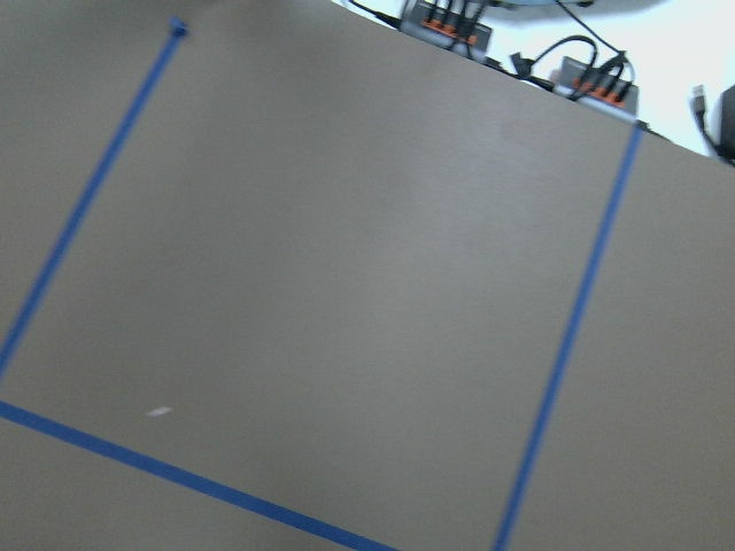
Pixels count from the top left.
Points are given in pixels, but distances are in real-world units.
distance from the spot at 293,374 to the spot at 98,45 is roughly 0.31 m
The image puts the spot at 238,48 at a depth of 0.44 m.
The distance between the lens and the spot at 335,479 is 0.39 m.
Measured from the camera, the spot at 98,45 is 0.43 m away.
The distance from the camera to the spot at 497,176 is 0.44 m.
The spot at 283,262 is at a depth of 0.41 m.
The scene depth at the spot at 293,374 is 0.40 m.
